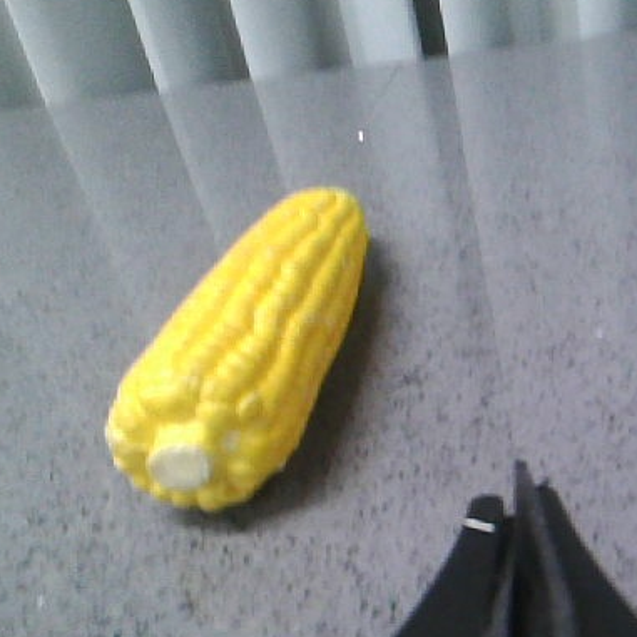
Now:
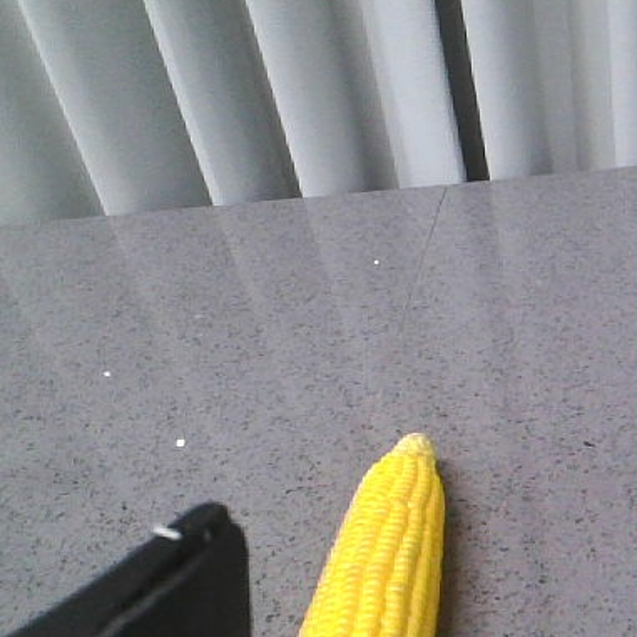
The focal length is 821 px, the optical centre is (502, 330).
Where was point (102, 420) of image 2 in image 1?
[10, 237]
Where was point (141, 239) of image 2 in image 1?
[79, 120]
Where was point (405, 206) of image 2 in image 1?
[358, 82]
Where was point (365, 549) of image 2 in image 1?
[263, 240]
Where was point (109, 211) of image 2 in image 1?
[50, 102]
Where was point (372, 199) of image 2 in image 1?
[323, 77]
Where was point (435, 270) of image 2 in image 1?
[384, 117]
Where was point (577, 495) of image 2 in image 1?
[520, 251]
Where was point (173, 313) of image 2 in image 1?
[101, 163]
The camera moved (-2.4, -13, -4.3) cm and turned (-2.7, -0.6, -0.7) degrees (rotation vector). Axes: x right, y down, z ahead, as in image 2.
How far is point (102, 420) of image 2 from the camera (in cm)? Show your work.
Same point in image 1: (10, 237)
Lens distortion: small
Corrected for the turn = (10, 237) rotated by (2.7, 0.6, 0.7) degrees = (20, 192)
Parallax in y = 192 - 420 = -228 px
Pixels from centre = 192 - 330 = -138 px
Depth = (focal length · move down - pixels from centre · move ahead) / parallax = (821 · (-13) - (-138) · (-4.3)) / (-228) = (-10673 - 593.4) / (-228) = -11266.4 / (-228) = 49.4 cm
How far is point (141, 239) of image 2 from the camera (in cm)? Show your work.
Same point in image 1: (79, 120)
Lens distortion: small
Corrected for the turn = (79, 120) rotated by (2.7, 0.6, 0.7) degrees = (87, 74)
Parallax in y = 74 - 239 = -165 px
Pixels from centre = 74 - 330 = -256 px
Depth = (focal length · move down - pixels from centre · move ahead) / parallax = (821 · (-13) - (-256) · (-4.3)) / (-165) = (-10673 - 1100.8) / (-165) = -11773.8 / (-165) = 71.4 cm
